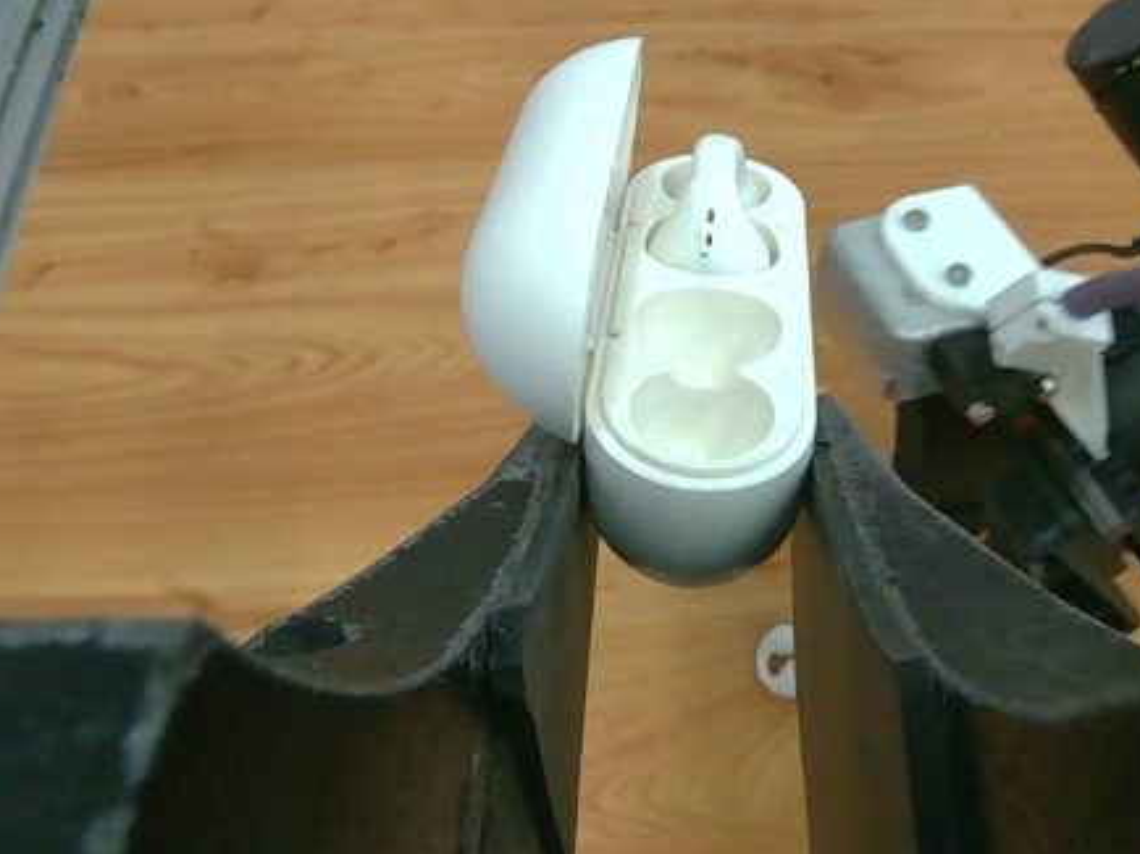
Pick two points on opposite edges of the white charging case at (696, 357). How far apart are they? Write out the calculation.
Actual size ≈ 5.2 cm
Opposite edges: (523, 111), (797, 500)
Size in the image = √((797 - 523)² + (500 - 111)²) = 476 px
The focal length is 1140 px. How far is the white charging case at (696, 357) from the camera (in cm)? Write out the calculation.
Depth = focal length × actual size / size in the image = 1140 × 5.2 / 476 = 12.5 cm
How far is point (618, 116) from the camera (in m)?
0.13
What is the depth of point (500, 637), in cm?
8.0
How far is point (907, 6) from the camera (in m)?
0.71
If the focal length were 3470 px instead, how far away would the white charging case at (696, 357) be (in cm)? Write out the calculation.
Depth = focal length × actual size / size in the image = 3470 × 5.2 / 476 = 37.9 cm
